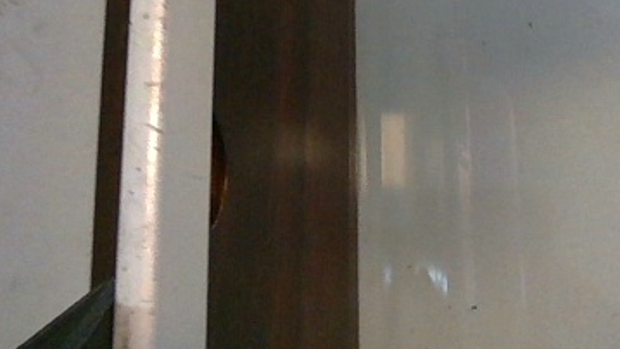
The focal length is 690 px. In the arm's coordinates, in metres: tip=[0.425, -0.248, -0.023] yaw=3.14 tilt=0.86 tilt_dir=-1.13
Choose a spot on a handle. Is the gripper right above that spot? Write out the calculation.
Handle: at (163, 82)
Going straight down, the gripper lands at: (559, 319)
Error right in the picture ≈ -0.027 m
Error up in the picture ≈ 0.031 m
Picture right, in the arm's axes = (cos(yaw), sin(yaw)) = (cos(3.14), sin(3.14)) = (-1.000, 0.002)
Picture up, in the arm's axes = (-sin(yaw), cos(yaw)) = (-0.002, -1.000)
Move = error right × picture right + error up × picture up = -0.027 × (-1.000, 0.002) + 0.031 × (-0.002, -1.000) = (0.027, -0.031) m
New position = tip + move = (0.425, -0.248) + (0.027, -0.031) = (0.452, -0.279) m
Length of the move = √(0.027² + (-0.031)²) = 0.041 m
Lined up (within 0.02 m)? 0.041 ≥ 0.02, so no
